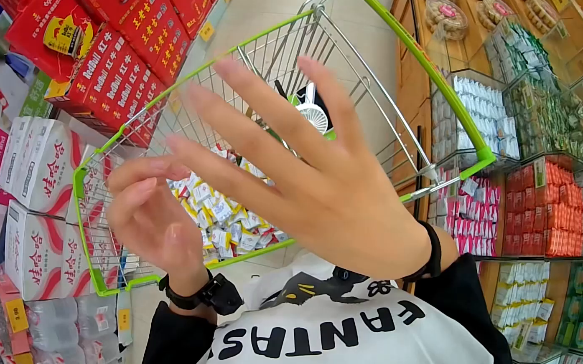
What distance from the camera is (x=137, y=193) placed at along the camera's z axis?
122 mm

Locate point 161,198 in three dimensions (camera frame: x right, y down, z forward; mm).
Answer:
(-107, 14, 192)

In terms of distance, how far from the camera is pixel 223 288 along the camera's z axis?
0.862ft

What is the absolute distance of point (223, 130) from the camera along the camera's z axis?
4.66 inches

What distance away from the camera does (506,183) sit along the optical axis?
62.0cm

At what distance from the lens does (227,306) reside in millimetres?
254

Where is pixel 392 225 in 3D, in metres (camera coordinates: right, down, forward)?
(0.058, 0.025, 0.140)

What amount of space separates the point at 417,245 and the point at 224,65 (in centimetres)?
59.5

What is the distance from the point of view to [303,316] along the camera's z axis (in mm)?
241

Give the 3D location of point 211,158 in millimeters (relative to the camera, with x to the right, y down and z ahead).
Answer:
(-40, -12, 125)

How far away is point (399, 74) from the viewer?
1.351 meters

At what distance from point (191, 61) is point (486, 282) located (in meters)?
1.925

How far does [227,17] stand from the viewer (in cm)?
188.2

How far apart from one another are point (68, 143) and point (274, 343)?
1.118 metres

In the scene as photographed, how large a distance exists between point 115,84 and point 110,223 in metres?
1.187

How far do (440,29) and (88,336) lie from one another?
7.298ft

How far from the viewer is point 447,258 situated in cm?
25.4
